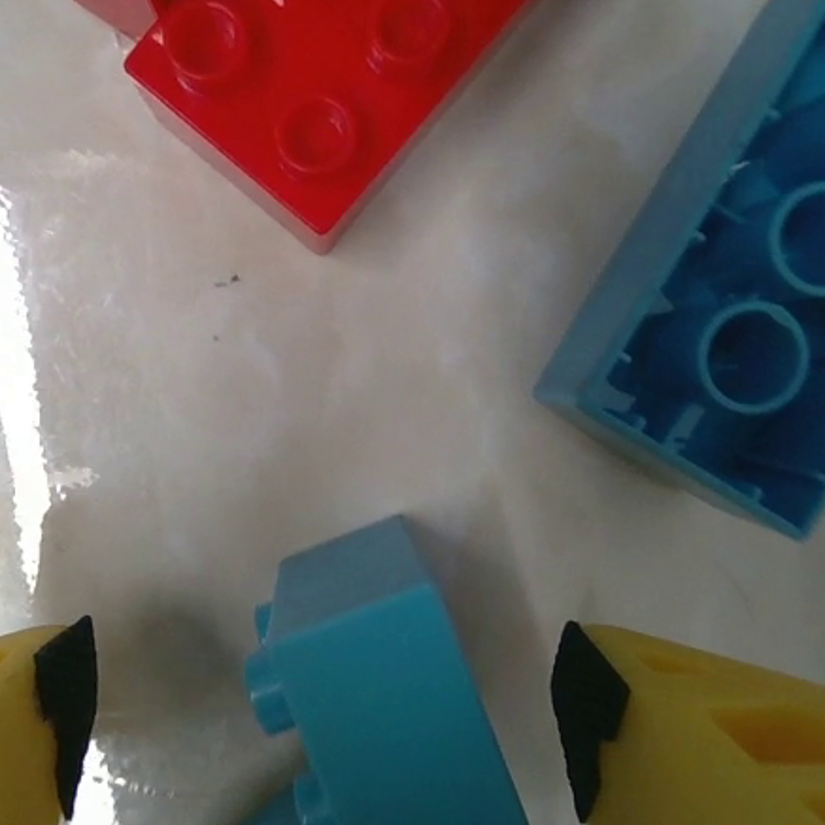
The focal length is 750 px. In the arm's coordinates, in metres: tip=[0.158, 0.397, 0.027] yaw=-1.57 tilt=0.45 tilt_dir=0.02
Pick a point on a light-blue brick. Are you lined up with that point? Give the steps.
Light-blue brick: pixel (367, 678)
Going straight down, the gripper lands at: (324, 664)
Offset right in the picture ≈ 0.005 m
Offset up in the picture ≈ 0.005 m
Picture right, in the arm's axes = (cos(yaw), sin(yaw)) = (cos(-1.57), sin(-1.57)) = (0.001, -1.000)
Picture up, in the arm's axes = (-sin(yaw), cos(yaw)) = (1.000, 0.001)
Move = offset right × picture right + offset up × picture up = 0.005 × (0.001, -1.000) + 0.005 × (1.000, 0.001) = (0.005, -0.005) m
Goal = tip + move = (0.158, 0.397) + (0.005, -0.005) = (0.163, 0.392) m
Distance to move = √(0.005² + (-0.005)²) = 0.007 m
Lined up (within 0.02 m)? 0.007 < 0.02, so yes
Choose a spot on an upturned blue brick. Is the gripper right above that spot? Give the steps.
Upturned blue brick: pixel (744, 301)
Going straight down, the gripper lands at: (324, 664)
Offset right in the picture ≈ 0.050 m
Offset up in the picture ≈ 0.045 m
Picture right, in the arm's axes = (cos(yaw), sin(yaw)) = (cos(-1.57), sin(-1.57)) = (0.001, -1.000)
Picture up, in the arm's axes = (-sin(yaw), cos(yaw)) = (1.000, 0.001)
Move = offset right × picture right + offset up × picture up = 0.050 × (0.001, -1.000) + 0.045 × (1.000, 0.001) = (0.045, -0.050) m
Goal = tip + move = (0.158, 0.397) + (0.045, -0.050) = (0.203, 0.347) m
Distance to move = √(0.045² + (-0.050)²) = 0.067 m
Lined up (within 0.02 m)? 0.067 ≥ 0.02, so no
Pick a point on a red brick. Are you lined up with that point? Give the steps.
Red brick: pixel (338, 36)
Going straight down, the gripper lands at: (324, 664)
Offset right in the picture ≈ 0.002 m
Offset up in the picture ≈ 0.077 m
Picture right, in the arm's axes = (cos(yaw), sin(yaw)) = (cos(-1.57), sin(-1.57)) = (0.001, -1.000)
Picture up, in the arm's axes = (-sin(yaw), cos(yaw)) = (1.000, 0.001)
Move = offset right × picture right + offset up × picture up = 0.002 × (0.001, -1.000) + 0.077 × (1.000, 0.001) = (0.077, -0.002) m
Goal = tip + move = (0.158, 0.397) + (0.077, -0.002) = (0.235, 0.395) m
Distance to move = √(0.077² + (-0.002)²) = 0.077 m
Lined up (within 0.02 m)? 0.077 ≥ 0.02, so no
